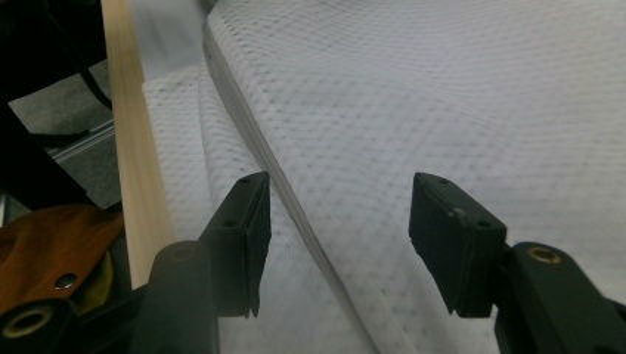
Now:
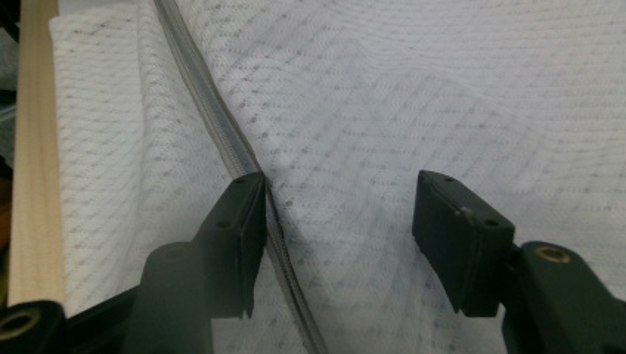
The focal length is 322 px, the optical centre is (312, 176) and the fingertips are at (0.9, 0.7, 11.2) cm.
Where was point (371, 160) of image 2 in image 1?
[373, 164]
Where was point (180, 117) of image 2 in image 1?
[233, 147]
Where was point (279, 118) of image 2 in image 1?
[302, 138]
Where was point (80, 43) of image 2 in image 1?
[165, 98]
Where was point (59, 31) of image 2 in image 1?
[150, 91]
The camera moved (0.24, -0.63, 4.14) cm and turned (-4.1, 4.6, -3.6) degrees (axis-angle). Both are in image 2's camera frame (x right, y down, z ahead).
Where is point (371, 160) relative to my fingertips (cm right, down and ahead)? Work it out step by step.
Match in image 1: (373, 164)
Lens distortion: too large to triangulate
Depth by eye: about 10.8 cm
Right of the camera = (x - centre x) * depth / focal length = (371 - 312) * 10.8 / 322 = 2.0 cm
Down from the camera = (y - centre y) * depth / focal length = (160 - 176) * 10.8 / 322 = -0.5 cm
Offset = (right, down, depth) - fingertips = (2.0, -0.5, 10.8) - (0.9, 0.7, 11.2) = (1.1, -1.2, -0.4) cm
Between the fingers? maybe
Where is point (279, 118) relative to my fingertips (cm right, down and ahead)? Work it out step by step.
Match in image 1: (302, 138)
Lens distortion: too large to triangulate
Depth by eye: about 10.1 cm
Right of the camera = (x - centre x) * depth / focal length = (279 - 312) * 10.1 / 322 = -1.0 cm
Down from the camera = (y - centre y) * depth / focal length = (118 - 176) * 10.1 / 322 = -1.8 cm
Offset = (right, down, depth) - fingertips = (-1.0, -1.8, 10.1) - (0.9, 0.7, 11.2) = (-1.9, -2.5, -1.1) cm
Between the fingers? no
